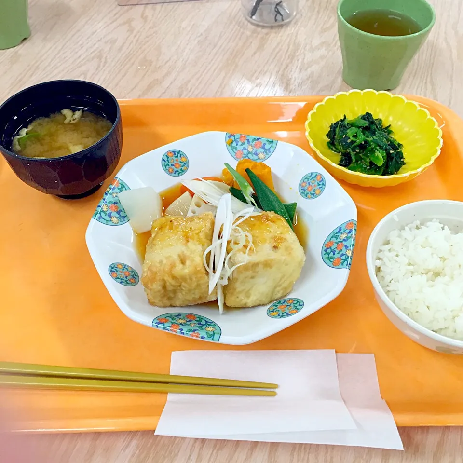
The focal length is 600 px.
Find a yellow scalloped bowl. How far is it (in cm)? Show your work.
Pixel: (390, 113)
Opposite edges: (305, 122), (441, 143)
Size in pixels = √((441 − 305)² + (143 − 122)²) = 138 px
Physical size ≈ 12.7 cm
Distance = focal length × physical size / size in pixels = 600 × 12.7 / 138 = 55.2 cm
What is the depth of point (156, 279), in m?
0.435
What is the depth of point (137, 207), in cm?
48.9
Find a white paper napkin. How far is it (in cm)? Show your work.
Pixel: (356, 404)
Opposite edges: (191, 436), (382, 400)
Size in pixels = √((382 − 191)² + (436 − 400)²) = 194 px
Physical size ≈ 13.2 cm
Distance = focal length × physical size / size in pixels = 600 × 13.2 / 194 = 40.8 cm
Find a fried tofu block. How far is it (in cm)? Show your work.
Pixel: (178, 261)
Opposite edges: (170, 306), (185, 217)
Size in pixels = √((185 − 170)² + (306 − 217)²) = 90 px
Physical size ≈ 6.7 cm
Distance = focal length × physical size / size in pixels = 600 × 6.7 / 90 = 44.7 cm
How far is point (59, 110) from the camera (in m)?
0.532
